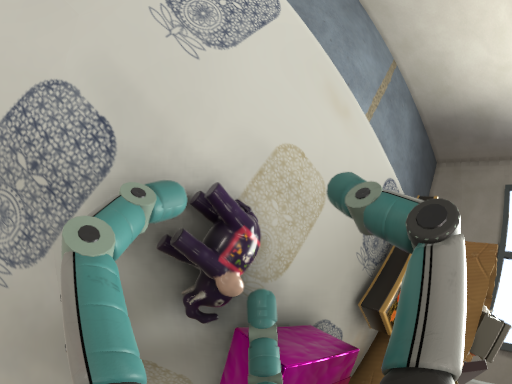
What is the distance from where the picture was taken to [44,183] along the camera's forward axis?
0.364 ft

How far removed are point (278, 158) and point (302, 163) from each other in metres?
0.025

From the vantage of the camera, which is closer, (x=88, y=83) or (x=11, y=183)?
(x=11, y=183)

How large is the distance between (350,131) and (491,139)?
2.566 meters

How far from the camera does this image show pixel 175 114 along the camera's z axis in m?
0.154

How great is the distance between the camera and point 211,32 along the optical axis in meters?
0.164

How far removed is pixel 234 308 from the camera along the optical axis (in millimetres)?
178

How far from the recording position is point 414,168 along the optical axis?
1.973 m

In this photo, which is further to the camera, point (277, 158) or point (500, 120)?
point (500, 120)

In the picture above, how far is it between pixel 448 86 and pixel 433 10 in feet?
2.223

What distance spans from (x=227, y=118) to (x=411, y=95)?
8.141ft

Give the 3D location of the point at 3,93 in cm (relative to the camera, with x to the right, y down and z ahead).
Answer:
(-14.4, -5.6, 9.2)

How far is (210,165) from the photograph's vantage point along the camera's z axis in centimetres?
16.8

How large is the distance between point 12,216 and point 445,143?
2.910m

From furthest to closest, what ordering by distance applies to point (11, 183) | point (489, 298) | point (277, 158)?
point (489, 298), point (277, 158), point (11, 183)

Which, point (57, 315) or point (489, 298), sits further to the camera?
point (489, 298)

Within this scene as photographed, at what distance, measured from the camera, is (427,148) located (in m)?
2.187

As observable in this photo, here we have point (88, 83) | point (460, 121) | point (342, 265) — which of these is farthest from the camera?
point (460, 121)

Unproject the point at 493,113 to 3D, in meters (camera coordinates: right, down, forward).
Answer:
(2.037, -0.673, 1.517)

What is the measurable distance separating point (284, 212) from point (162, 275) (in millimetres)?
102

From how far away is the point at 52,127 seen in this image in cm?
11.2

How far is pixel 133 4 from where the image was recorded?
0.131m

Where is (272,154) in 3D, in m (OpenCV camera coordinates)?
(0.012, -0.028, 0.195)
